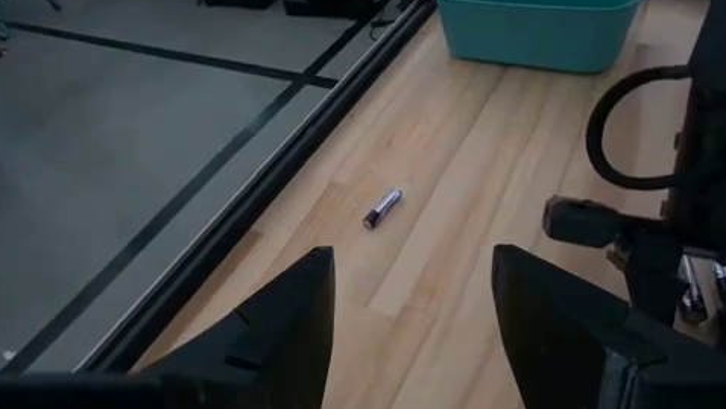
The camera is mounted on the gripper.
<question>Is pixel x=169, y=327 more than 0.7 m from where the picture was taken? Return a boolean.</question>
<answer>False</answer>
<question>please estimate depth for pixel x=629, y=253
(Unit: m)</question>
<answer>From the look of it, pixel x=629, y=253 is 0.264 m from the camera.</answer>
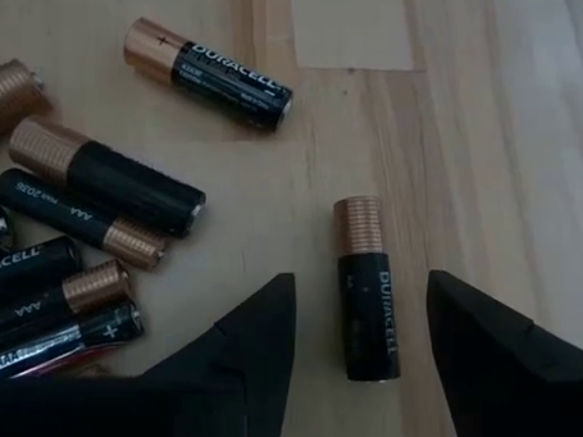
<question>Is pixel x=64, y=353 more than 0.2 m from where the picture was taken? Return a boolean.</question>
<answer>False</answer>
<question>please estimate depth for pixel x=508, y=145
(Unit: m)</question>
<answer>From the look of it, pixel x=508, y=145 is 0.140 m from the camera.</answer>
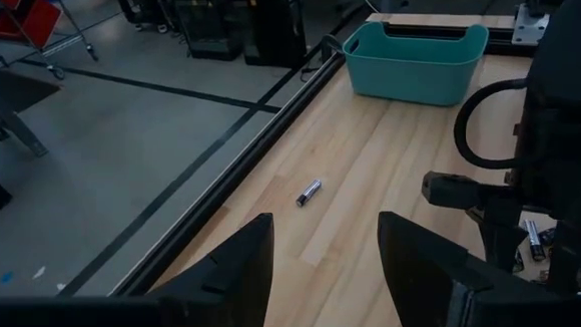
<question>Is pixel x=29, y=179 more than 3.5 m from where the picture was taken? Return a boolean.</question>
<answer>False</answer>
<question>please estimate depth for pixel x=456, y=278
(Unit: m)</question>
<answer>From the look of it, pixel x=456, y=278 is 0.062 m from the camera.</answer>
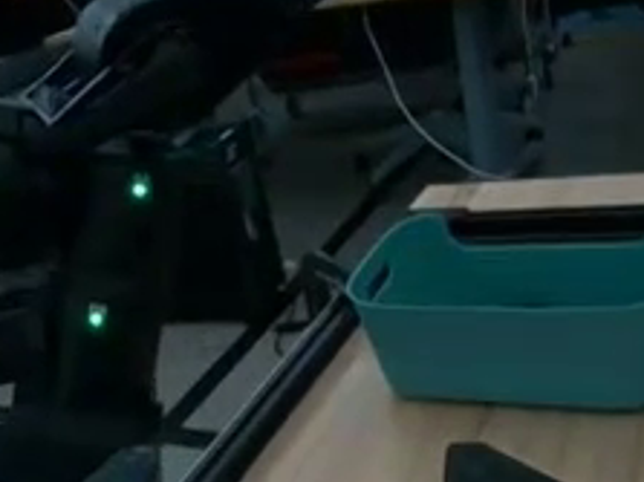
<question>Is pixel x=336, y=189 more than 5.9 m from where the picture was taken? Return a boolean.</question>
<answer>False</answer>
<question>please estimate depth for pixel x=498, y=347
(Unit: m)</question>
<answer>From the look of it, pixel x=498, y=347 is 0.566 m from the camera.</answer>
